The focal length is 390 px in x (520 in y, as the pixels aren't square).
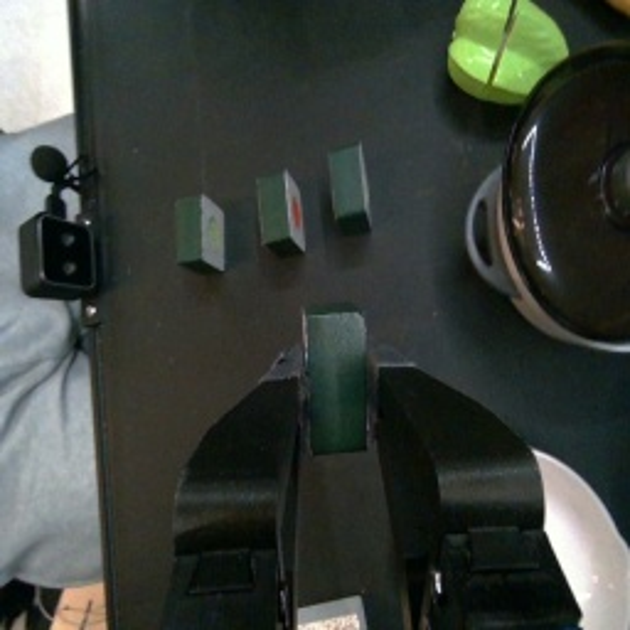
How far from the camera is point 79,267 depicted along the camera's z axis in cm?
31.8

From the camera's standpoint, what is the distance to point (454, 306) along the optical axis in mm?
269

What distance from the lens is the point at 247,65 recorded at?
0.331m

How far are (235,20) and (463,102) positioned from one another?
0.672ft

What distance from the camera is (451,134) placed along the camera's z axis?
285 millimetres

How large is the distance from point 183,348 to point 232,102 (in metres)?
0.162

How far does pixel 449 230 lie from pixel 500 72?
0.278 ft

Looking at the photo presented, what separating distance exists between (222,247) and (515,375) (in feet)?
0.741

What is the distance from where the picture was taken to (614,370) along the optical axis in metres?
0.243

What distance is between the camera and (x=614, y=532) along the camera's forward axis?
0.738ft

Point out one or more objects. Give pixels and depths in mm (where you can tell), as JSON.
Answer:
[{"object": "green toy vegetable", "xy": [510, 43], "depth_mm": 257}, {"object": "worktop", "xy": [173, 111], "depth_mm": 343}, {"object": "pan", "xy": [579, 188]}]

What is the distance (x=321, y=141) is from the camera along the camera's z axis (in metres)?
0.306

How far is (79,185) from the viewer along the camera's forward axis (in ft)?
1.159

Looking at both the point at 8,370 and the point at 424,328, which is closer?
the point at 424,328

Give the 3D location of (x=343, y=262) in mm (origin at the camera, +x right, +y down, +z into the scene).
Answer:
(20, -29, 291)

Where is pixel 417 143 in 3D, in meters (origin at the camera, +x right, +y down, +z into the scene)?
(0.075, -0.095, 0.290)

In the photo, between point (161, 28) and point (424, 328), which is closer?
point (424, 328)
